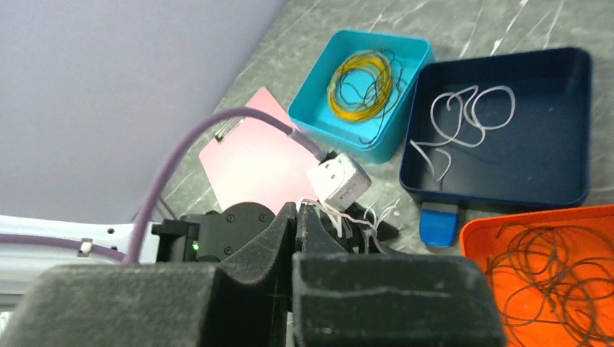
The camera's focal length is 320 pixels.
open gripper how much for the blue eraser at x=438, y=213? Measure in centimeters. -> ~4.3 centimeters.
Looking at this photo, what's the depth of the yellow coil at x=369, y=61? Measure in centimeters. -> ~53.8 centimeters.
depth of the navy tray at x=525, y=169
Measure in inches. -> ~14.6 inches.
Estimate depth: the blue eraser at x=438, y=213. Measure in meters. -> ~0.384 meters.
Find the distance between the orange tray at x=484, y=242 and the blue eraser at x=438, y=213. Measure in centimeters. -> ~6.0 centimeters.
